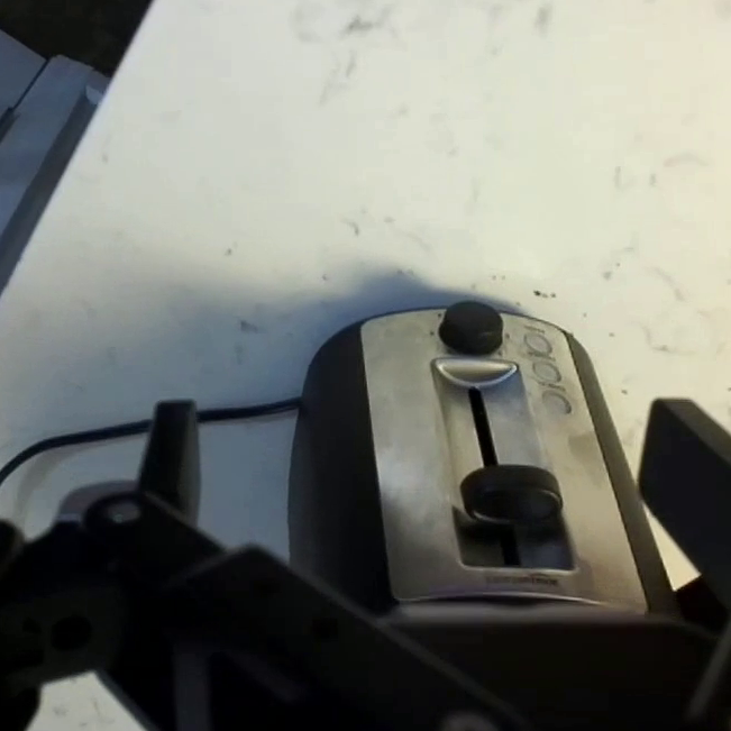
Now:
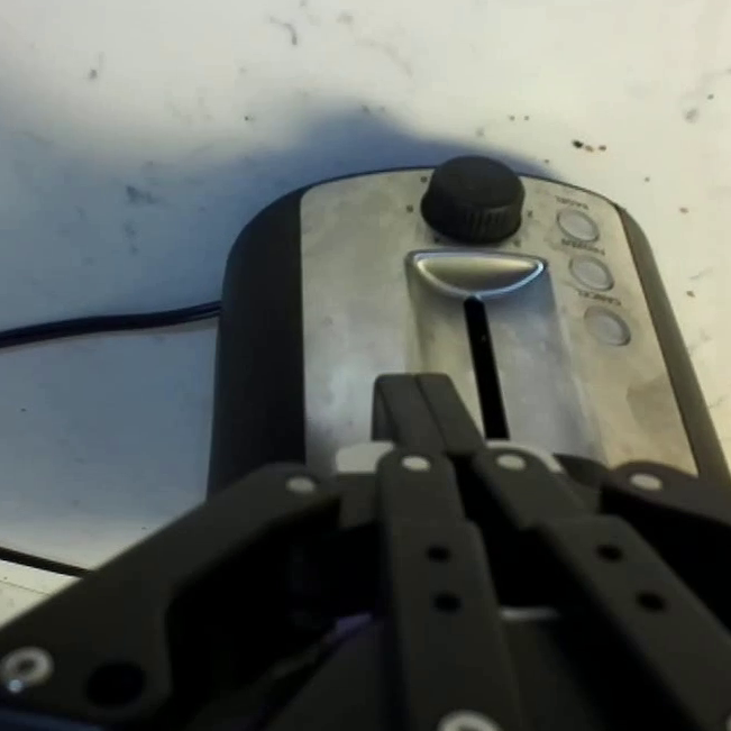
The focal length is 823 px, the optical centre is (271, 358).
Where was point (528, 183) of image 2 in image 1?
[505, 317]
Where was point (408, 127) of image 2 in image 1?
[428, 283]
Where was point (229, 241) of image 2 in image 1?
[306, 357]
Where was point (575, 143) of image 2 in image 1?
[535, 292]
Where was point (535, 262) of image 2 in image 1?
[511, 365]
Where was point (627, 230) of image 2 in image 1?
[570, 346]
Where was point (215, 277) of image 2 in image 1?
[297, 380]
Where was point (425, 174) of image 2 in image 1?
[440, 312]
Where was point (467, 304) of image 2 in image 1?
[470, 391]
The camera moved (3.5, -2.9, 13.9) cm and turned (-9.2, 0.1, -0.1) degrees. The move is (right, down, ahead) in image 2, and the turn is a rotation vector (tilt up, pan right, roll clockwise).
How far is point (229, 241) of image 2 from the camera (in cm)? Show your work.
Match in image 1: (306, 357)
Lens distortion: small
Corrected for the turn = (306, 357) rotated by (9.2, -0.1, 0.1) degrees = (305, 224)
Disparity in x = 305 - 229 = 76 px
Pixels from centre = 305 - 271 = 34 px
Depth = (focal length * move right - pixels from centre * move ahead) / disparity = (823 * 3.5 - 34 * 13.9) / 76 = (2880.5 - 472.6) / 76 = 2407.9 / 76 = 31.7 cm
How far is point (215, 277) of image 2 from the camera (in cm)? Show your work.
Match in image 1: (297, 380)
Lens distortion: small
Corrected for the turn = (297, 380) rotated by (9.2, -0.1, 0.1) degrees = (296, 247)
Disparity in x = 296 - 215 = 81 px
Pixels from centre = 296 - 271 = 25 px
Depth = (focal length * move right - pixels from centre * move ahead) / disparity = (823 * 3.5 - 25 * 13.9) / 81 = (2880.5 - 347.5) / 81 = 2533 / 81 = 31.3 cm
